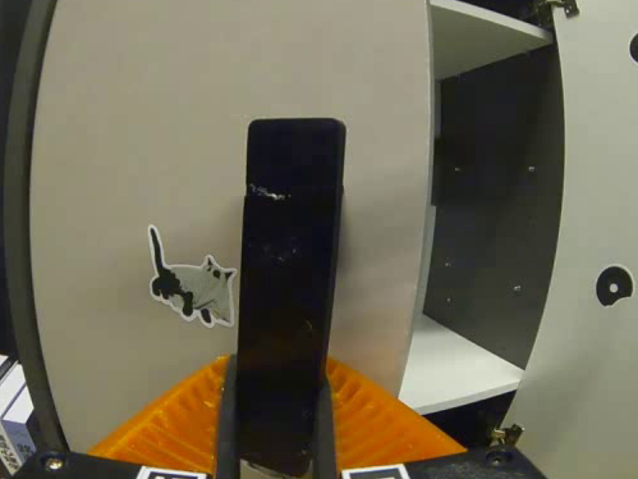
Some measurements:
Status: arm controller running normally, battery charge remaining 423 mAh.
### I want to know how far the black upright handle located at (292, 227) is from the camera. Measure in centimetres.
11.2 centimetres

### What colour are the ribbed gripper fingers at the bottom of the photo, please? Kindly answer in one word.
Orange

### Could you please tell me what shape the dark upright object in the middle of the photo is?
A long rectangle

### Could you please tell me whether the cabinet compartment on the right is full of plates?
No, no plates can be seen in the compartment.

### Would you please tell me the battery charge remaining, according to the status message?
423 mAh

